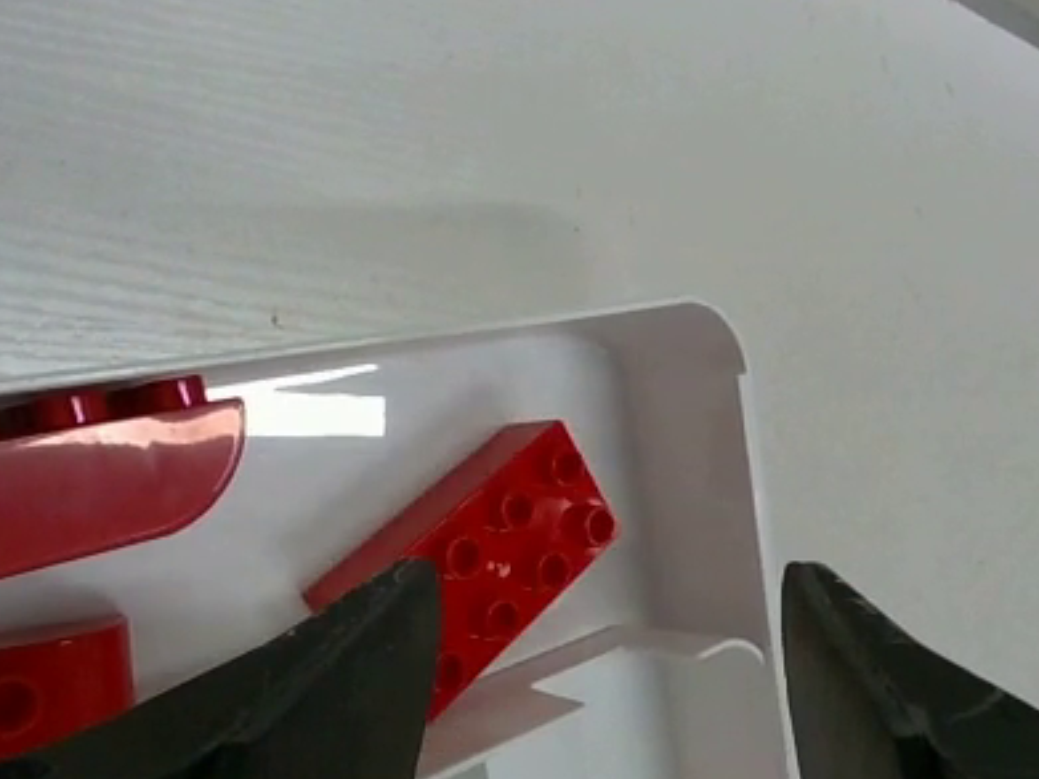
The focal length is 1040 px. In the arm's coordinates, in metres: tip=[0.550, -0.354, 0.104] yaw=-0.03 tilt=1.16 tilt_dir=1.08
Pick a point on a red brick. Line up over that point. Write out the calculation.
Red brick: at (469, 559)
Spot straight below the gripper: (327, 575)
Offset right in the picture ≈ 0.019 m
Offset up in the picture ≈ 0.003 m
Picture right, in the arm's axes = (cos(yaw), sin(yaw)) = (cos(-0.03), sin(-0.03)) = (1.000, -0.030)
Picture up, in the arm's axes = (-sin(yaw), cos(yaw)) = (0.030, 1.000)
Move = offset right × picture right + offset up × picture up = 0.019 × (1.000, -0.030) + 0.003 × (0.030, 1.000) = (0.019, 0.002) m
Goal = tip + move = (0.550, -0.354) + (0.019, 0.002) = (0.569, -0.352) m
Distance to move = √(0.019² + 0.002²) = 0.019 m
Lined up before moving (within 0.02 m)? 0.019 < 0.02, so yes
